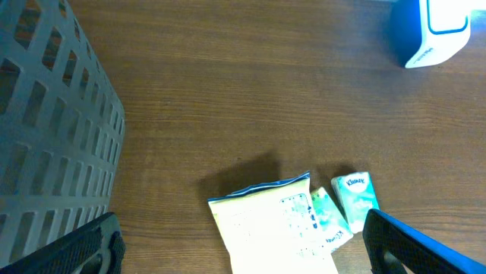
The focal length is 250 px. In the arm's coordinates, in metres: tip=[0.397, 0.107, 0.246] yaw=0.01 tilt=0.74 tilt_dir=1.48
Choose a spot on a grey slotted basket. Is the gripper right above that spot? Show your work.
Grey slotted basket: at (63, 113)
Spot straight below the gripper: (225, 214)
Error right in the picture ≈ -0.131 m
Error up in the picture ≈ 0.074 m
Picture right, in the arm's axes = (cos(yaw), sin(yaw)) = (cos(0.01), sin(0.01)) = (1.000, 0.010)
Picture up, in the arm's axes = (-sin(yaw), cos(yaw)) = (-0.010, 1.000)
Move = error right × picture right + error up × picture up = -0.131 × (1.000, 0.010) + 0.074 × (-0.010, 1.000) = (-0.132, 0.073) m
Target = tip + move = (0.397, 0.107) + (-0.132, 0.073) = (0.265, 0.180) m
Distance to move = √((-0.132)² + 0.073²) = 0.151 m
Lined up (within 0.02 m)? 0.151 ≥ 0.02, so no
